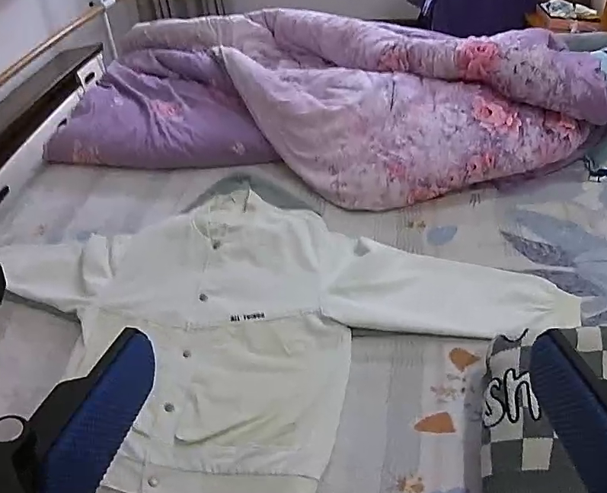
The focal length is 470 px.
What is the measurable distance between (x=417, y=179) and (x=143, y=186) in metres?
0.72

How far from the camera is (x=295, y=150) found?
1.13m

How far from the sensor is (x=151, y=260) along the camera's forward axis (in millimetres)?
1007

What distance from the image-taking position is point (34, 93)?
2176 millimetres

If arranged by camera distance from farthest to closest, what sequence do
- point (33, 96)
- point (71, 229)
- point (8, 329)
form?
point (33, 96)
point (71, 229)
point (8, 329)

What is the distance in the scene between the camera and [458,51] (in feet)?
3.48

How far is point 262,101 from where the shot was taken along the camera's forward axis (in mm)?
1175

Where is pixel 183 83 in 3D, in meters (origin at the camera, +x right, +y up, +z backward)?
(-0.395, 0.518, -1.418)

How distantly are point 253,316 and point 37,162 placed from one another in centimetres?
101.0

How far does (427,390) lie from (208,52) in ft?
4.13

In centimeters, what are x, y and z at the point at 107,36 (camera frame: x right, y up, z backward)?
(-138.1, 140.7, -279.8)

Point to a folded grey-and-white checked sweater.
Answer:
(560, 438)

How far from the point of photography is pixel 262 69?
4.042 feet

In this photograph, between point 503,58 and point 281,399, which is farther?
point 503,58

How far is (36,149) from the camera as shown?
6.927 ft

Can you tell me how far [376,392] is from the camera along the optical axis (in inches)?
29.06

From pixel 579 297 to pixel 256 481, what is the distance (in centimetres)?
67.2

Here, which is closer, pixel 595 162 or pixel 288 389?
pixel 288 389
